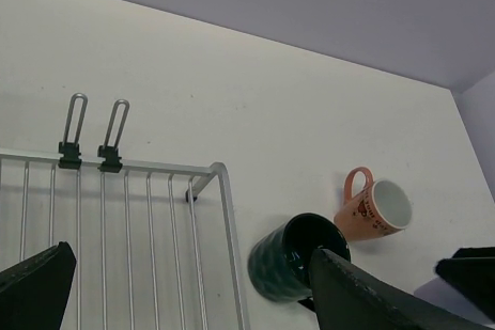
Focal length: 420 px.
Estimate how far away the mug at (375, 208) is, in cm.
53.3
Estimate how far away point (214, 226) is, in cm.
50.5
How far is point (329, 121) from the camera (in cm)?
67.2
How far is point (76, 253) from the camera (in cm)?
42.5
